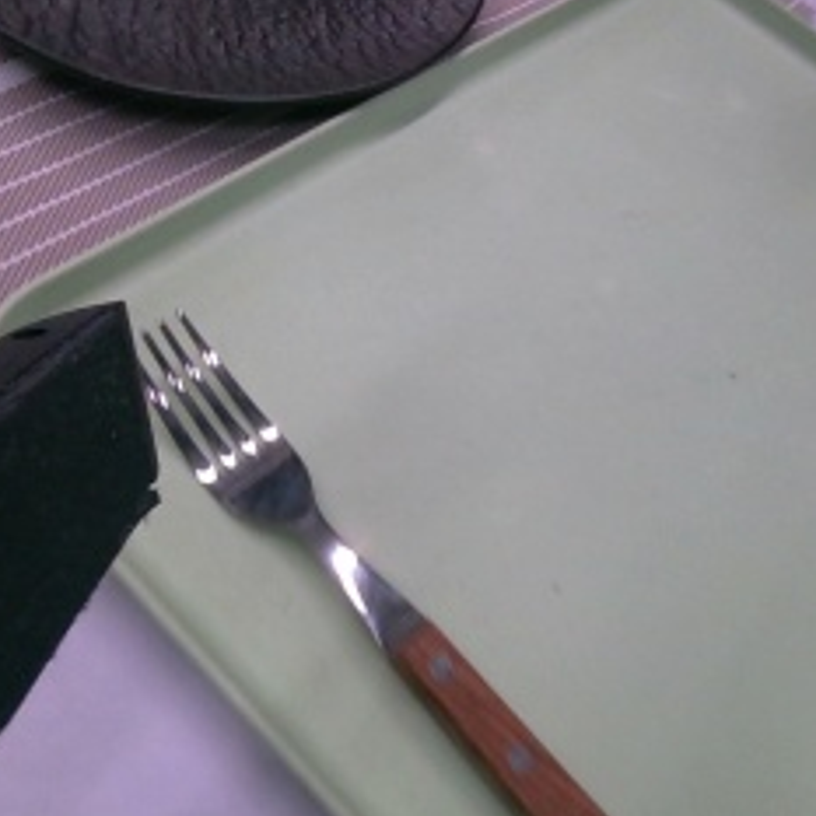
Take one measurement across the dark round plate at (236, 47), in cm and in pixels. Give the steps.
Physical size ≈ 14.8 cm
Opposite edges: (15, 45), (453, 45)
Size in the image = 453 - 15 = 438 px
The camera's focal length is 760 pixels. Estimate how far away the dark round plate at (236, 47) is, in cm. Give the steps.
Distance from the camera = focal length * physical size / size in the image = 760 * 14.8 / 438 = 25.7 cm
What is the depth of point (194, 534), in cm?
19.2
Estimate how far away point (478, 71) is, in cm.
30.0
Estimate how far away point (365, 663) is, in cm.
18.7
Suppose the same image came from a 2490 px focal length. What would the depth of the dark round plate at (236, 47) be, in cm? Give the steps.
Distance from the camera = focal length * physical size / size in the image = 2490 * 14.8 / 438 = 84.1 cm
